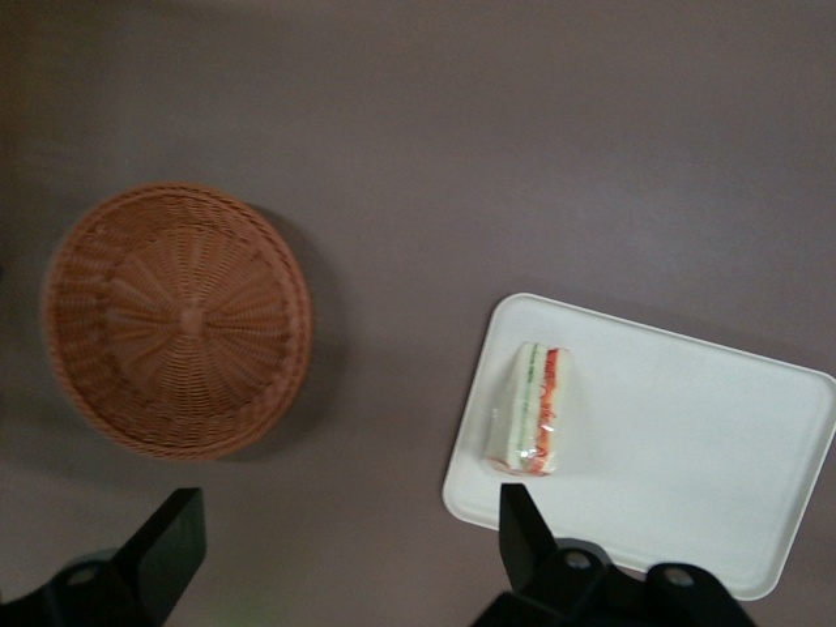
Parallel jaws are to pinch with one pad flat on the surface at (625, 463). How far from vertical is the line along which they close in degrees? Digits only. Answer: 0
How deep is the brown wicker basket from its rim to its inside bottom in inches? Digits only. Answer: 1.7
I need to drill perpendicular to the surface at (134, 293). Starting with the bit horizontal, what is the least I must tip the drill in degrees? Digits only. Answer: 88
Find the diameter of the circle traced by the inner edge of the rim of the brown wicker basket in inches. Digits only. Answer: 10.7
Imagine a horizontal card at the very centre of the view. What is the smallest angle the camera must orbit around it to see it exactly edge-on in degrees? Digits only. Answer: 84
